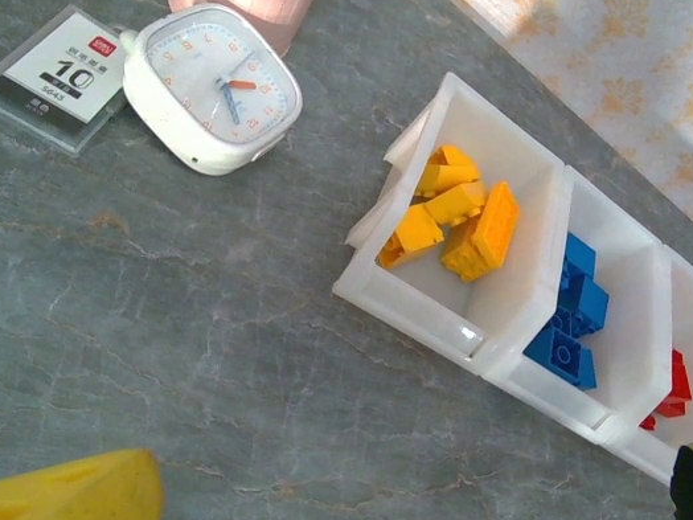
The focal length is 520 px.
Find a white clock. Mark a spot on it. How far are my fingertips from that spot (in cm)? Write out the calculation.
Where the fingertips would meet: pixel (414, 473), depth ≈ 9.4 cm
White clock: pixel (206, 81), depth ≈ 31.7 cm
Ahead = object depth - fingertip depth = 31.7 - 9.4 = 22.3 cm
Right of the fingertips ≈ -12.4 cm
Down from the fingertips ≈ -15.7 cm
Straight-line distance = √(ahead² + right² + down²) = √(22.3² + (-12.4)² + (-15.7)²) = 30.0 cm
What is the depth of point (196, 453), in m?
0.272
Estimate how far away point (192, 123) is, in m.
0.294
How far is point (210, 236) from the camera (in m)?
0.320
